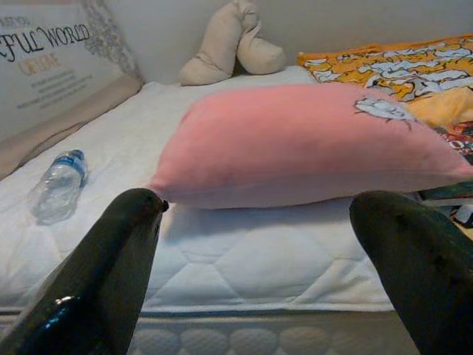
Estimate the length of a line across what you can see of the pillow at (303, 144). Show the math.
Physical span ≈ 31.6 cm
Edge pixels: (161, 154), (439, 135)
Apparent span = sqrt((439 - 161)^2 + (154 - 135)^2) = 279 px
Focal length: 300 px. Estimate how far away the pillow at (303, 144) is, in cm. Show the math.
Distance = focal length * physical span / apparent span = 300 * 31.6 / 279 = 34.0 cm
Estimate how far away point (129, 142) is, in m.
0.75
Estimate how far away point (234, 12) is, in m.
1.18
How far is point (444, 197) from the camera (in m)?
0.34
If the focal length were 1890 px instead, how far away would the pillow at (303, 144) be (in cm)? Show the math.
Distance = focal length * physical span / apparent span = 1890 * 31.6 / 279 = 214.1 cm
